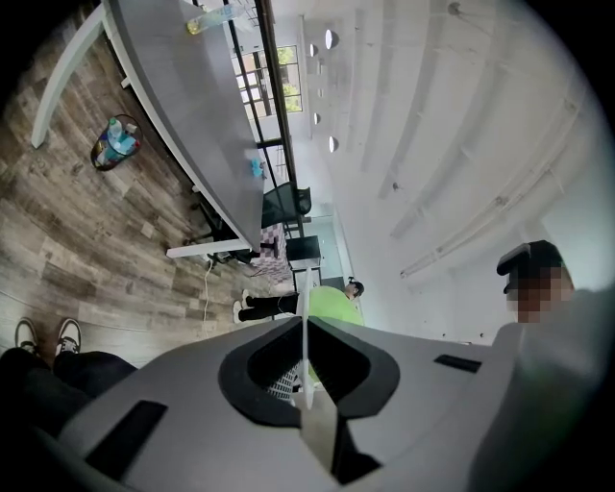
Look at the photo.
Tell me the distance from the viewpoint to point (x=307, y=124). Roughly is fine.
around 5.6 m

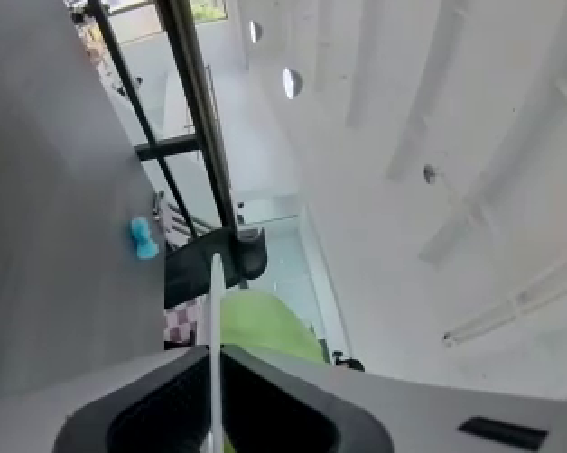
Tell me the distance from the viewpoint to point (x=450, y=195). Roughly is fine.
around 3.3 m

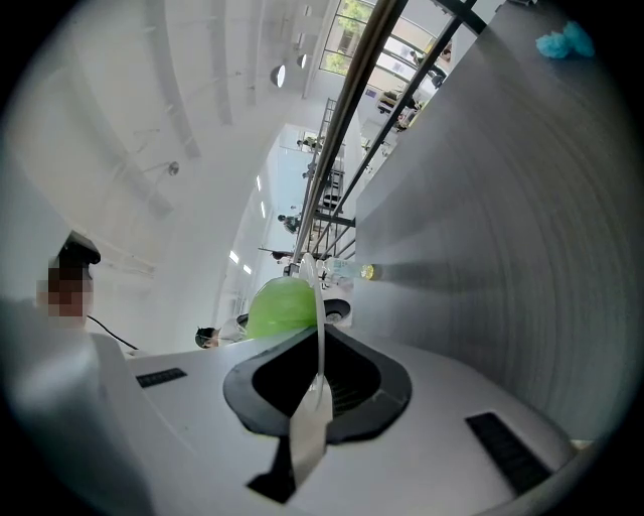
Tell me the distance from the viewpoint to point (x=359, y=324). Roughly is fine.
around 0.6 m

